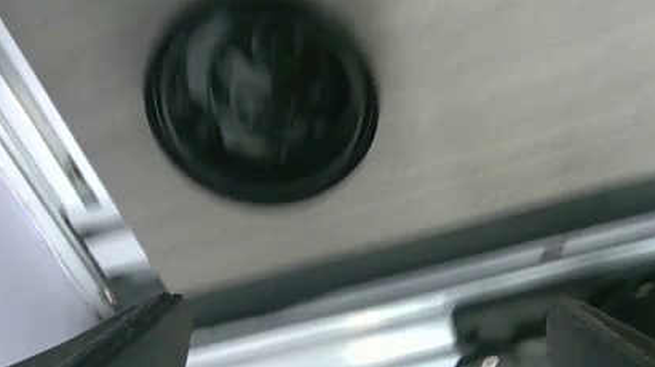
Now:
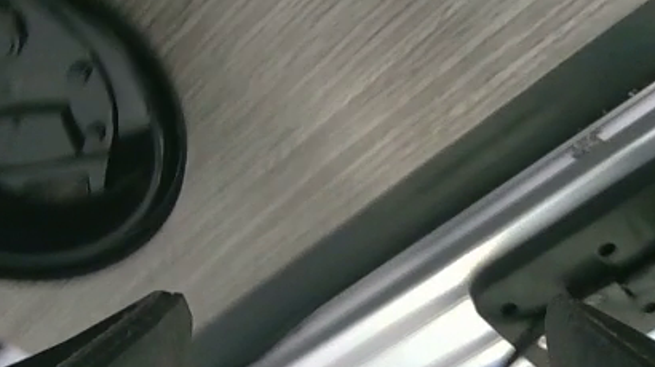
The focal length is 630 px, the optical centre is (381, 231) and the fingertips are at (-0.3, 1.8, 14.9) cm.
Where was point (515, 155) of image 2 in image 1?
[511, 236]
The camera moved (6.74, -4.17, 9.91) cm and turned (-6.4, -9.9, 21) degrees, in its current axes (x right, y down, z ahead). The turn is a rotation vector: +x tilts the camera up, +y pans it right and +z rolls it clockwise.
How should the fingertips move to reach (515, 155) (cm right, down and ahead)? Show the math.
Match in image 1: (511, 236)
Lens distortion: small
With the camera's turn undone = (511, 236) rotated by (6.4, 9.9, -21) degrees = (609, 95)
Shift in x = 609 − 515 = 94 px
Pixels from centre = 609 − 381 = 228 px
Depth = (focal length × move right − pixels from centre × move ahead) / shift = (630 × 6.74 − 228 × 9.91) / 94 = (4246.2 − 2259.48) / 94 = 1986.72 / 94 = 21.1 cm
Right of the camera = (x − centre x) × depth / focal length = (515 − 381) × 21.1 / 630 = 4.5 cm
Down from the camera = (y − centre y) × depth / focal length = (155 − 231) × 21.1 / 630 = -2.5 cm
Offset = (right, down, depth) − fingertips = (4.5, -2.5, 21.1) − (-0.3, 1.8, 14.9) = (4.8, -4.3, 6.2) cm
If I closed now, would that point be between the fingertips? no
